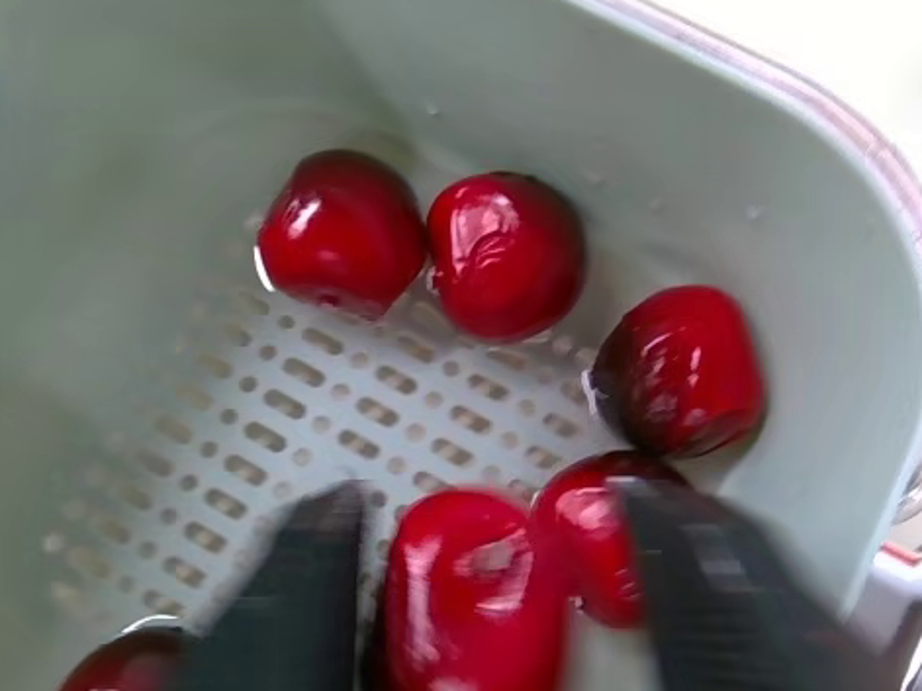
Can you estimate how wide the red cherry at pixel 507,235 actually is?
Approx. 2.8 cm.

How much distance lies between the colander at pixel 67,412 and the red cherry at pixel 507,235, point to point?
Approx. 9.9 cm.

How far into the scene is the red cherry at pixel 507,235, counting from the camera?
Approx. 13.9 cm.

